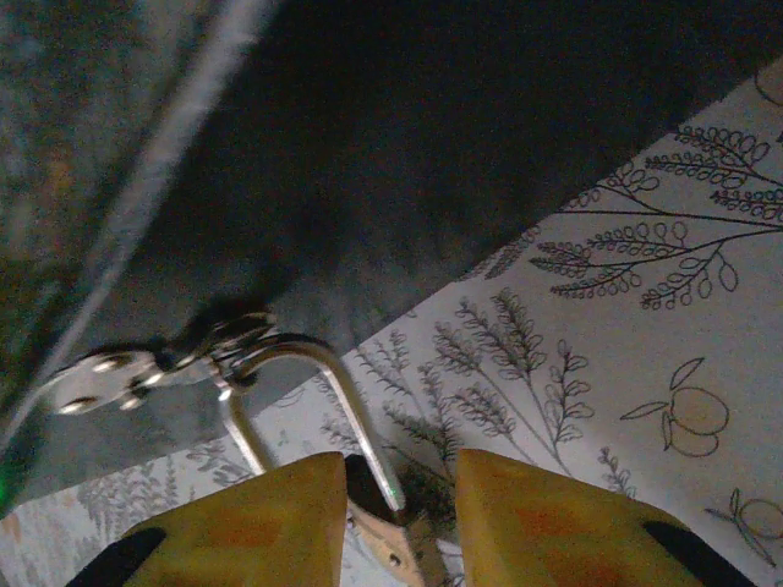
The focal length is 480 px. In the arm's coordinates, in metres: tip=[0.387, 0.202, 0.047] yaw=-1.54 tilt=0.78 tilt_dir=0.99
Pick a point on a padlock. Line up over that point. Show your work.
Padlock: at (382, 532)
Where the gripper would land: (482, 433)
Error right in the image ≈ -0.021 m
Error up in the image ≈ -0.026 m
Image right, in the arm's axes = (cos(yaw), sin(yaw)) = (cos(-1.54), sin(-1.54)) = (0.031, -1.000)
Image up, in the arm's axes = (-sin(yaw), cos(yaw)) = (1.000, 0.031)
Move = error right × image right + error up × image up = -0.021 × (0.031, -1.000) + (-0.026) × (1.000, 0.031) = (-0.027, 0.020) m
Goal = tip + move = (0.387, 0.202) + (-0.027, 0.020) = (0.360, 0.222) m
Length of the move = √((-0.027)² + 0.020²) = 0.034 m
Lined up to begin with (within 0.02 m)? 0.034 ≥ 0.02, so no
